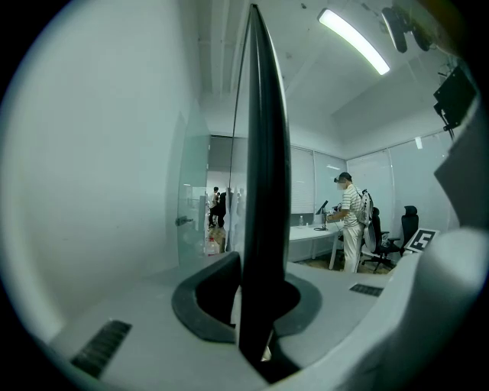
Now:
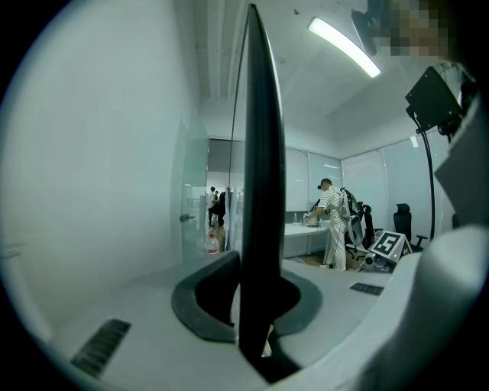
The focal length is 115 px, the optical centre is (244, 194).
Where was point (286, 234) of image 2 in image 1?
[292, 237]
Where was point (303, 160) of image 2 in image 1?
[308, 160]
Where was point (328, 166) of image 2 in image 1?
[332, 167]
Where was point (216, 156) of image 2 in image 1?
[217, 156]
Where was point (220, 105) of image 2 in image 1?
[222, 101]
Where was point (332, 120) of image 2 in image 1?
[337, 119]
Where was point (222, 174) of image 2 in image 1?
[223, 174]
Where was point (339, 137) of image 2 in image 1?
[344, 137]
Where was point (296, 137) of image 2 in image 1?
[300, 135]
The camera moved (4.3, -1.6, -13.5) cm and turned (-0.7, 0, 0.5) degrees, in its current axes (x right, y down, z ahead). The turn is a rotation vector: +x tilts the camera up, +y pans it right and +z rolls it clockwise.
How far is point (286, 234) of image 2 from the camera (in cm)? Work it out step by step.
In image 1: (292, 237)
Lens distortion: small
With the camera's turn undone = (292, 237) rotated by (0.7, 0, -0.5) degrees = (292, 235)
Disparity in x = 292 - 286 = 6 px, too small to triangulate
Depth by eye ~ 150.1 cm
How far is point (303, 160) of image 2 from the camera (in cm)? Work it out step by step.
In image 1: (308, 160)
Lens distortion: too large to triangulate
Depth by eye ~ 220.5 cm
